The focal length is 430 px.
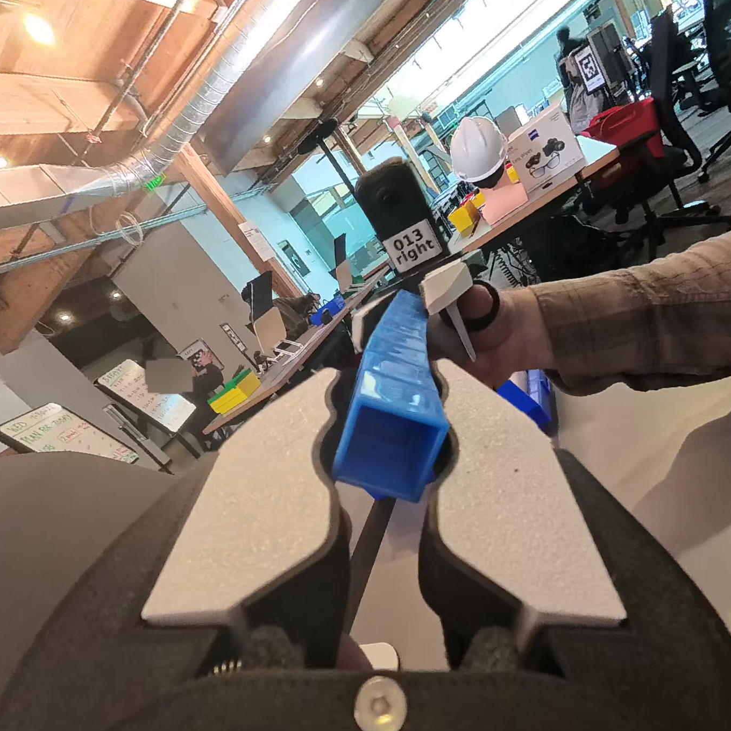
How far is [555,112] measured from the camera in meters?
1.788

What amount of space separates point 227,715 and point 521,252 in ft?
13.490

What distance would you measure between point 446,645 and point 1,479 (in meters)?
0.458

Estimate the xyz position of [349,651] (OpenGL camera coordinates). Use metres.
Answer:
(-0.012, -0.236, -0.334)

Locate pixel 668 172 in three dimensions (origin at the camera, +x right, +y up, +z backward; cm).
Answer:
(145.3, 90.2, -210.8)

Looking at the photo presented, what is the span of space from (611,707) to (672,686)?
0.037 feet

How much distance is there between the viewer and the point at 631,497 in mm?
361

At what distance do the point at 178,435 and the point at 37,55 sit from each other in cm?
351.5

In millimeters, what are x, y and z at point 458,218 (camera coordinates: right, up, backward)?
(483, 737, -2296)

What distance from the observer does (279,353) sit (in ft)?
10.542

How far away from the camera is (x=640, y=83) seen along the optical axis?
292.8 cm

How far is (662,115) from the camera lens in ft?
6.752

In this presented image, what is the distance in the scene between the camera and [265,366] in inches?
129.33

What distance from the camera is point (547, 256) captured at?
5.892 ft

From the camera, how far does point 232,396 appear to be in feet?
8.810

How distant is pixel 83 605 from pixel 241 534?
2.3 cm

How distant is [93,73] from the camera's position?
404.6 cm
